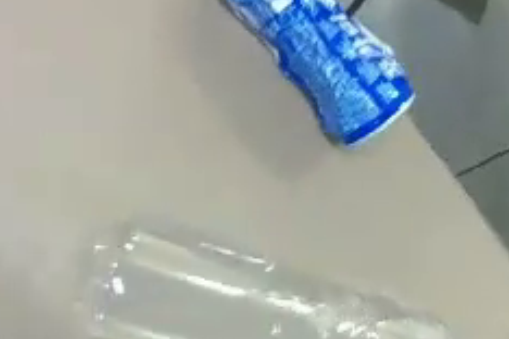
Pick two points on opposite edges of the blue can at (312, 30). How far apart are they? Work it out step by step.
True size ≈ 4.7 cm
Edges: (276, 59), (342, 8)
Size in pixels = sqrt((342 - 276)^2 + (59 - 8)^2) = 83 px
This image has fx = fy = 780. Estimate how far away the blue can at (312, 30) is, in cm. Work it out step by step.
Distance from the camera = focal length * true size / size in pixels = 780 * 4.7 / 83 = 44.2 cm
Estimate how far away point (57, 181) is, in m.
0.401
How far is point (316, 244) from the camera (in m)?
0.450
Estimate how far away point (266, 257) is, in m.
0.438
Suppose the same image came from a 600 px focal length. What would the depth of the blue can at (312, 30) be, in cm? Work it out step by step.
Distance from the camera = focal length * true size / size in pixels = 600 * 4.7 / 83 = 34.0 cm
